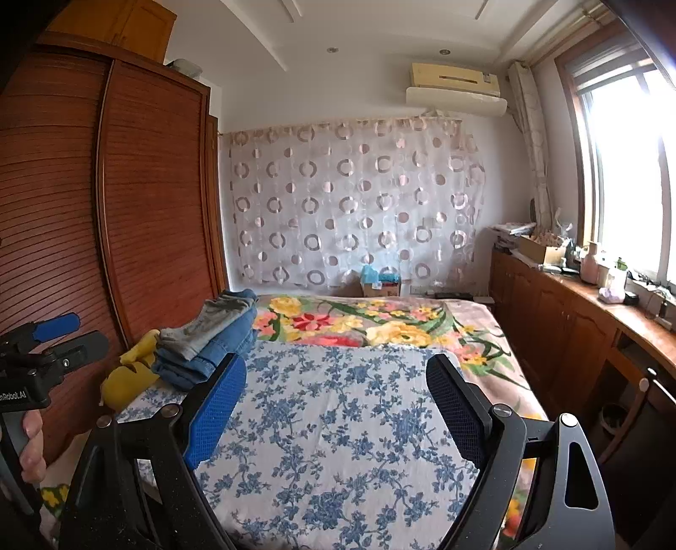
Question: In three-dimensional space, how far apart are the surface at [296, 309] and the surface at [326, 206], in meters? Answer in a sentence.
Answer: Taking depth into account, the surface at [296, 309] and the surface at [326, 206] are 1.042 m apart.

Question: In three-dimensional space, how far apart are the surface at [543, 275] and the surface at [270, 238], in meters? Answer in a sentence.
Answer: Taking depth into account, the surface at [543, 275] and the surface at [270, 238] are 2.141 m apart.

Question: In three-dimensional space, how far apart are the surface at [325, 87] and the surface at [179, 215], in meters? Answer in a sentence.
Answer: Taking depth into account, the surface at [325, 87] and the surface at [179, 215] are 1.636 m apart.

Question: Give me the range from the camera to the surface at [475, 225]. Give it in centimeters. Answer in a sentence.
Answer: The distance from the camera to the surface at [475, 225] is 195.8 cm.

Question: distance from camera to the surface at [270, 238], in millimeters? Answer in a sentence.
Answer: In this image, the depth of the surface at [270, 238] is roughly 2335 mm.

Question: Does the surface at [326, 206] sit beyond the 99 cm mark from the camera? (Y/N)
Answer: Y

